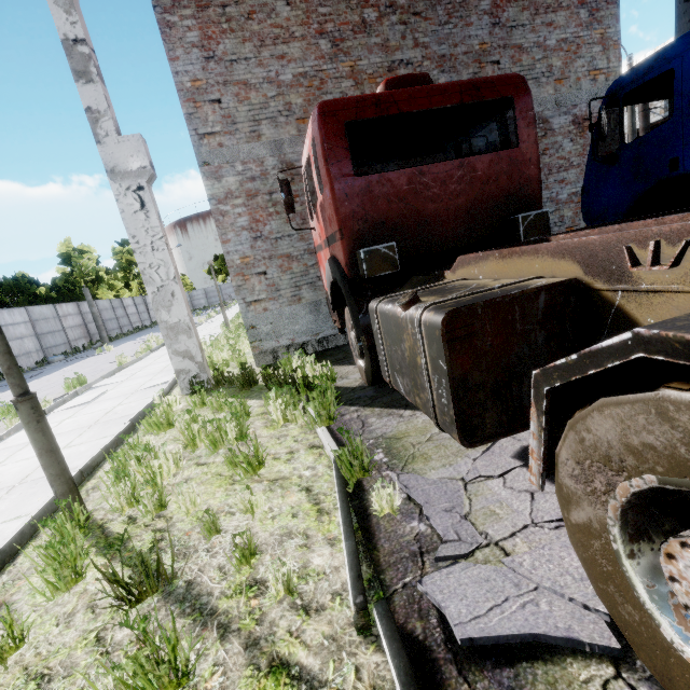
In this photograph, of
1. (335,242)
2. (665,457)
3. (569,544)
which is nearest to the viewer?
(665,457)

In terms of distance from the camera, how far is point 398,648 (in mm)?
1515

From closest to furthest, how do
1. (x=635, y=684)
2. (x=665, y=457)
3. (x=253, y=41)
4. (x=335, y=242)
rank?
1. (x=665, y=457)
2. (x=635, y=684)
3. (x=335, y=242)
4. (x=253, y=41)

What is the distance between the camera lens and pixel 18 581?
106 inches

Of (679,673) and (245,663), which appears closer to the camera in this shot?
(679,673)

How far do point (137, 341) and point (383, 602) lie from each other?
26.5m

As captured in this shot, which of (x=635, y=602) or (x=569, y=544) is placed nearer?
(x=635, y=602)

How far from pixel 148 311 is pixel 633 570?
48.0 m

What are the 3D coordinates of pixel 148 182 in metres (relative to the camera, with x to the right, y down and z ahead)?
(-3.67, -3.03, 6.44)

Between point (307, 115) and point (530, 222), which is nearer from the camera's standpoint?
point (530, 222)

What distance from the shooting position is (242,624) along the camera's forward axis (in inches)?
76.4

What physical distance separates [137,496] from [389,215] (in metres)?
4.10

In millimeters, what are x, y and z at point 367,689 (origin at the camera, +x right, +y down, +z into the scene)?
(97, 1516, 1519)

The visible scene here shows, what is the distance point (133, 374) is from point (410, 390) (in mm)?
10915

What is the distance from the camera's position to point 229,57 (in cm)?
692

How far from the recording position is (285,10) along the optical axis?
6.98 metres

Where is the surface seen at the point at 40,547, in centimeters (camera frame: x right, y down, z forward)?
(-233, 155, 264)

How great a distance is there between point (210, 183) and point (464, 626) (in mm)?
8075

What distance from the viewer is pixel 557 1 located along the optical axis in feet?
26.5

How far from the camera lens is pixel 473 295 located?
2.02 metres

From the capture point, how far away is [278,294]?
7.91 m

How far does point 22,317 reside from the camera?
21.3 metres

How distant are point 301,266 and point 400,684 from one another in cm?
735
